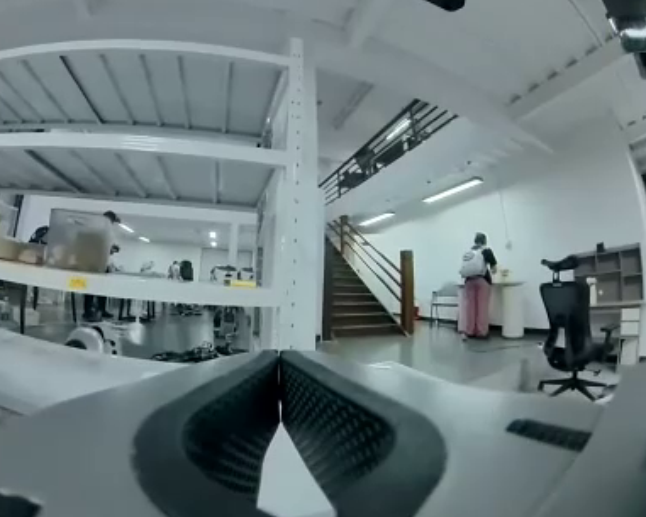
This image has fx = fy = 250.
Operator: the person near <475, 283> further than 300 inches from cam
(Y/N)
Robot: N.
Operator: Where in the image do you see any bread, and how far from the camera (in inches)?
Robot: Not found.
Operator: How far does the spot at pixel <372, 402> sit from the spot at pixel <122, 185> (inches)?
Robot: Approx. 49.1 inches.
